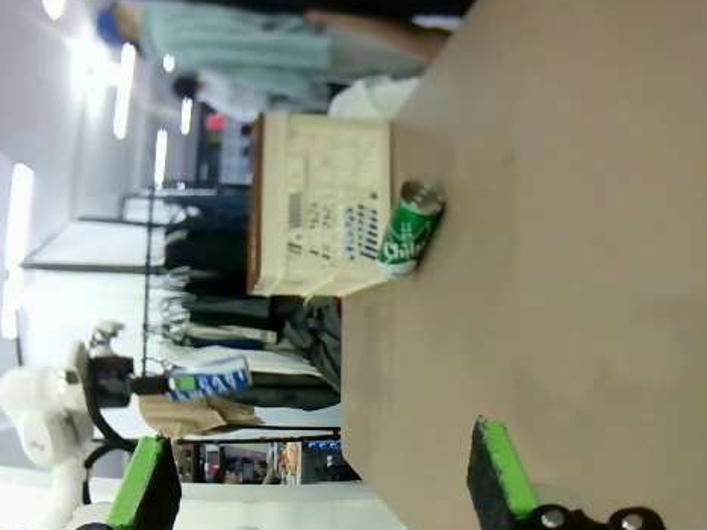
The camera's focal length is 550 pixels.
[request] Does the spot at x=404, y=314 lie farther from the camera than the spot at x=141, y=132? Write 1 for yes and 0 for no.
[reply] 0
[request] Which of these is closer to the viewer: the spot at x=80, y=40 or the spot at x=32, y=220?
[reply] spot at x=32, y=220
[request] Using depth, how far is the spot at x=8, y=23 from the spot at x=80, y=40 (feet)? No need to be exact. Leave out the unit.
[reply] 4
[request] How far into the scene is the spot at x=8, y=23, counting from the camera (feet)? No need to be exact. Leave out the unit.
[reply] 9
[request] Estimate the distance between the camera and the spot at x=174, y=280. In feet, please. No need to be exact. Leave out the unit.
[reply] 7
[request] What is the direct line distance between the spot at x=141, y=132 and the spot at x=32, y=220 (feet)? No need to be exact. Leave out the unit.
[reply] 7
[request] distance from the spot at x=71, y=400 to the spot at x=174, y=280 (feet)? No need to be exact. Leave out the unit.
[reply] 4
